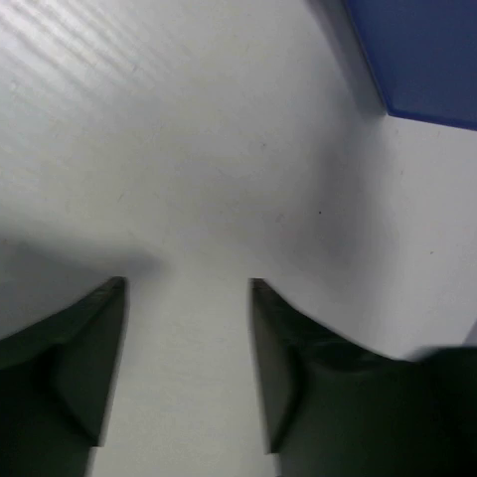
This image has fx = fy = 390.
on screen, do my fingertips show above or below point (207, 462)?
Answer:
Above
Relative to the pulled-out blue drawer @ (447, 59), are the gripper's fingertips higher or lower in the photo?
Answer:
Lower
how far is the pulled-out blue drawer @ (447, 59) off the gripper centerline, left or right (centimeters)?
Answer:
Right by 12.7 centimeters
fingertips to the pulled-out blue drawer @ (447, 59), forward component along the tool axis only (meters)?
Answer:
About 0.111 meters
